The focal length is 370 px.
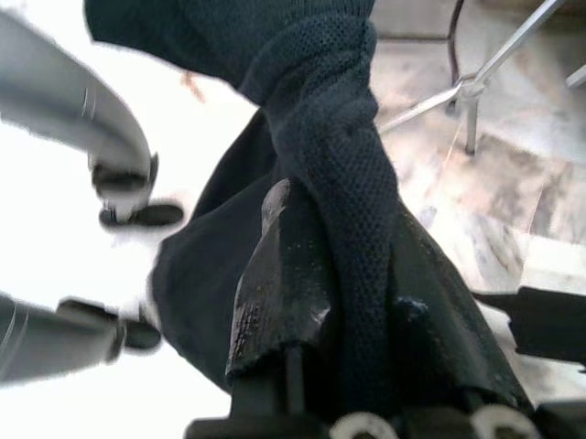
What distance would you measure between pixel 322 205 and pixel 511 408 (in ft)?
0.151

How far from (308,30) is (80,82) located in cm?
37.7

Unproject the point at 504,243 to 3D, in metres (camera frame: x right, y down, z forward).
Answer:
(0.620, 0.087, 1.088)

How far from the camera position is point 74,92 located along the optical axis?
35.9 centimetres

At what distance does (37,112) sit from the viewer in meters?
0.331

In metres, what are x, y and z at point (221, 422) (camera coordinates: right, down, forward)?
(-0.012, 0.035, 0.062)

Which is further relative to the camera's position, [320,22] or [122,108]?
[122,108]

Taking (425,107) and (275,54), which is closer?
(275,54)

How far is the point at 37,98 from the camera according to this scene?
1.055 ft

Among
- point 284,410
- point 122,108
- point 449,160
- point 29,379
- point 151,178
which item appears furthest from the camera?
point 449,160

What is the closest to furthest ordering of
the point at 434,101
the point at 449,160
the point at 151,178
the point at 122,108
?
the point at 122,108 < the point at 151,178 < the point at 434,101 < the point at 449,160

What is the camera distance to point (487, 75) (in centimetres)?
86.2

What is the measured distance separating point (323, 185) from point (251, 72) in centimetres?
3.9

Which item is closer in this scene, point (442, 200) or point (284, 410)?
point (284, 410)

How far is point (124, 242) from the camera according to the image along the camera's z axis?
885 mm

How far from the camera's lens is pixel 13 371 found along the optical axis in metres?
0.331

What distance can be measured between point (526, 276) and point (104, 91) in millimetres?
1146

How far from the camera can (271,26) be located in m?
0.076

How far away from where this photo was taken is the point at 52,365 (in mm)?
378

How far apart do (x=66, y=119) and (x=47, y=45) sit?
0.066 meters

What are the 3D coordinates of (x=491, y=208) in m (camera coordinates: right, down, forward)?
(0.594, -0.018, 1.117)

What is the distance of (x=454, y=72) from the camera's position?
1142mm

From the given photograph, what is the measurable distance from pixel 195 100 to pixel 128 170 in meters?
0.584
